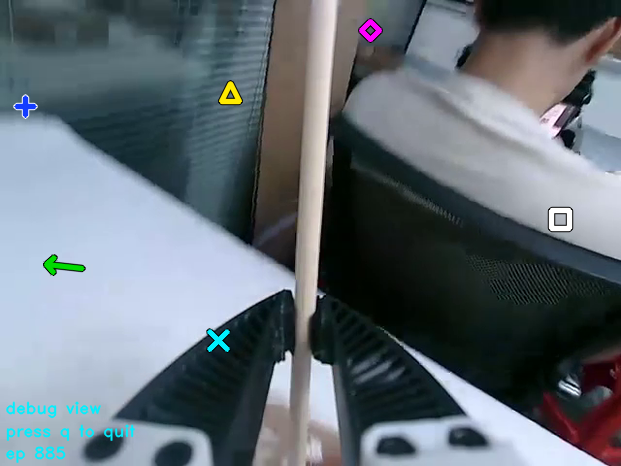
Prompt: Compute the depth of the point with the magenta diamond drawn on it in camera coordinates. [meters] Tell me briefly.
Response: I'd estimate 1.607 meters.

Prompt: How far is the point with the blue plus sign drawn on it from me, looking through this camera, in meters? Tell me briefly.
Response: It's 0.797 meters away.

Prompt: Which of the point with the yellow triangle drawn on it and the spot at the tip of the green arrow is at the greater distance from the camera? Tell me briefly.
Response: the point with the yellow triangle drawn on it

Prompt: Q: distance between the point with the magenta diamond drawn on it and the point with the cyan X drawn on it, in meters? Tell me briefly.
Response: Estimated: 1.697 meters.

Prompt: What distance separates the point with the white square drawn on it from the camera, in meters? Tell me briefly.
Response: It's 0.502 meters away.

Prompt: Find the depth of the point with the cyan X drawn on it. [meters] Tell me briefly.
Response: 0.108 meters from the camera.

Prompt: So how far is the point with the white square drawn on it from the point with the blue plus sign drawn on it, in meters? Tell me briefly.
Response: Straight line: 0.889 meters.

